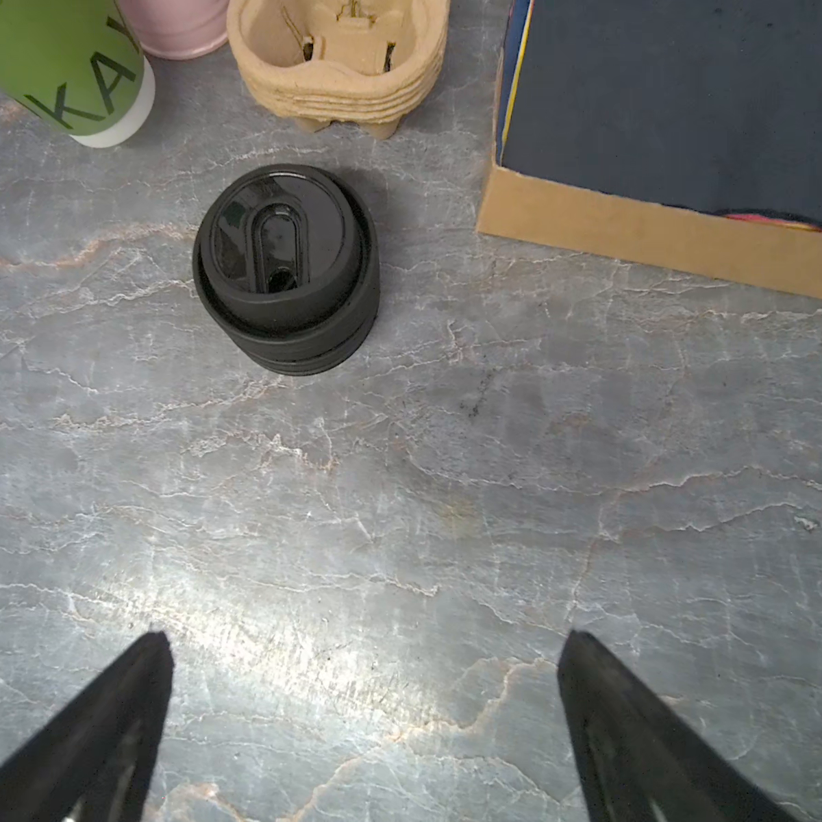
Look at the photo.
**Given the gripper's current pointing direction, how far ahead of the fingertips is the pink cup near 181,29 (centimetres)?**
27.5 centimetres

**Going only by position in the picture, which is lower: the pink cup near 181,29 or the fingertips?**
The fingertips

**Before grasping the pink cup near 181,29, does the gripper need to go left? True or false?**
True

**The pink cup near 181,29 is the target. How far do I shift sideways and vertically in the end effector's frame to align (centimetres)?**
Left 11.0 centimetres, then up 15.0 centimetres

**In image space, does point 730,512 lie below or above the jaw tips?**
Above

